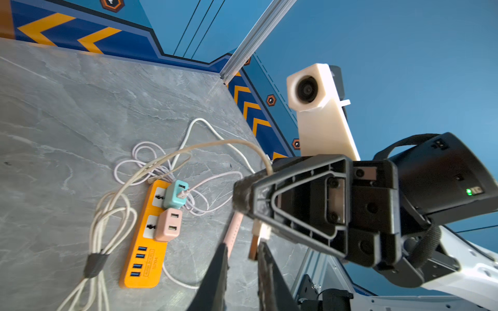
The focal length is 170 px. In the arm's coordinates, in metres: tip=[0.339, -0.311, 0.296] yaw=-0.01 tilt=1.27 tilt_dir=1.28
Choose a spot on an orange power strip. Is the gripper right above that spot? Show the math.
Orange power strip: pixel (140, 275)
Going straight down, the gripper lands at: (122, 286)
Error right in the picture ≈ 0.017 m
Error up in the picture ≈ 0.012 m
Picture right, in the arm's axes = (cos(yaw), sin(yaw)) = (cos(-0.01), sin(-0.01)) = (1.000, -0.010)
Picture up, in the arm's axes = (-sin(yaw), cos(yaw)) = (0.010, 1.000)
Move = error right × picture right + error up × picture up = 0.017 × (1.000, -0.010) + 0.012 × (0.010, 1.000) = (0.017, 0.012) m
Goal = tip + move = (0.339, -0.311) + (0.017, 0.012) = (0.356, -0.299) m
Distance to move = √(0.017² + 0.012²) = 0.021 m
Lined up (within 0.02 m)? 0.021 ≥ 0.02, so no
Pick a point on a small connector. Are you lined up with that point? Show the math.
Small connector: pixel (168, 221)
Going straight down, the gripper lands at: (122, 286)
Error right in the picture ≈ 0.021 m
Error up in the picture ≈ 0.074 m
Picture right, in the arm's axes = (cos(yaw), sin(yaw)) = (cos(-0.01), sin(-0.01)) = (1.000, -0.010)
Picture up, in the arm's axes = (-sin(yaw), cos(yaw)) = (0.010, 1.000)
Move = error right × picture right + error up × picture up = 0.021 × (1.000, -0.010) + 0.074 × (0.010, 1.000) = (0.022, 0.074) m
Goal = tip + move = (0.339, -0.311) + (0.022, 0.074) = (0.361, -0.237) m
Distance to move = √(0.022² + 0.074²) = 0.077 m
Lined up (within 0.02 m)? 0.077 ≥ 0.02, so no
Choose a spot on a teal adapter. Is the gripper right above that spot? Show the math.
Teal adapter: pixel (172, 202)
Going straight down, the gripper lands at: (122, 286)
Error right in the picture ≈ 0.021 m
Error up in the picture ≈ 0.105 m
Picture right, in the arm's axes = (cos(yaw), sin(yaw)) = (cos(-0.01), sin(-0.01)) = (1.000, -0.010)
Picture up, in the arm's axes = (-sin(yaw), cos(yaw)) = (0.010, 1.000)
Move = error right × picture right + error up × picture up = 0.021 × (1.000, -0.010) + 0.105 × (0.010, 1.000) = (0.022, 0.105) m
Goal = tip + move = (0.339, -0.311) + (0.022, 0.105) = (0.361, -0.206) m
Distance to move = √(0.022² + 0.105²) = 0.107 m
Lined up (within 0.02 m)? 0.107 ≥ 0.02, so no
